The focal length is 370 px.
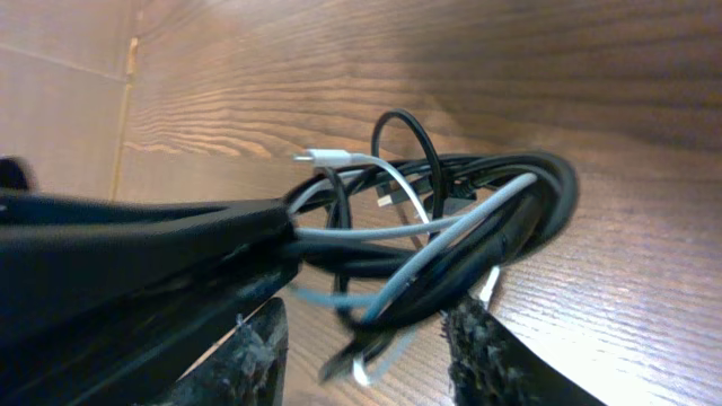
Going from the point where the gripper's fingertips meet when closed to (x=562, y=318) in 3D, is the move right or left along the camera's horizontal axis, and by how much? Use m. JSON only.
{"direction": "right", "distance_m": 0.102}

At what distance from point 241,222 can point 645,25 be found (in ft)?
0.662

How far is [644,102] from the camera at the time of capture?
166 mm

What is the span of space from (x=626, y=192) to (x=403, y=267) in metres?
0.139

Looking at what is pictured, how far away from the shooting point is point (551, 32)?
0.197 meters

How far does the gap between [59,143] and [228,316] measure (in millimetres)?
753

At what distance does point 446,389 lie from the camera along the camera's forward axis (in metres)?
0.218

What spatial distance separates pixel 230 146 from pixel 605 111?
360 millimetres

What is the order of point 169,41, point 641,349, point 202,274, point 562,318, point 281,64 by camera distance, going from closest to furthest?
point 202,274 → point 641,349 → point 562,318 → point 281,64 → point 169,41

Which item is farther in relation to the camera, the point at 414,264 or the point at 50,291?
the point at 414,264

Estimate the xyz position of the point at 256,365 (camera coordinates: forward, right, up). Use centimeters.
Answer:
(7.0, -1.9, -3.2)

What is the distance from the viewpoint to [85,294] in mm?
55

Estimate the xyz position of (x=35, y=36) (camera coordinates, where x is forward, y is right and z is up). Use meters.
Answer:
(0.598, -0.530, 0.271)

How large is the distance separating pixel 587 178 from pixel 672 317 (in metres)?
0.069

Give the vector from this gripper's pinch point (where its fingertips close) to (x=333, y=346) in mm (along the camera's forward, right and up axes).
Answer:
(188, -19, -78)

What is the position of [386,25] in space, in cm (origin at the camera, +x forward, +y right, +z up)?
(27.6, 2.2, 13.3)

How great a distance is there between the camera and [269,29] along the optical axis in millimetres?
385

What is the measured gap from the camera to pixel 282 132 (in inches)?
13.89

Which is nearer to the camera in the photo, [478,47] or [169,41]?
[478,47]

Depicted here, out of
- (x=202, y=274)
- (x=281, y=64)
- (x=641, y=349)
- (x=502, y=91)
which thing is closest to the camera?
(x=202, y=274)

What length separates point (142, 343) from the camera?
2.58 inches

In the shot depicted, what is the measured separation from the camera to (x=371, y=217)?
269 mm

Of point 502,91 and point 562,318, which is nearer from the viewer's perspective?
point 562,318

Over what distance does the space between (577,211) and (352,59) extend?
202 millimetres

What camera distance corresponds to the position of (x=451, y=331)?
9.1 cm

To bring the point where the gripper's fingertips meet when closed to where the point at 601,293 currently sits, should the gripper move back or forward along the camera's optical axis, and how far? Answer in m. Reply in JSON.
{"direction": "forward", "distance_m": 0.076}

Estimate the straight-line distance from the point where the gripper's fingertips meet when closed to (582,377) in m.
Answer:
0.141
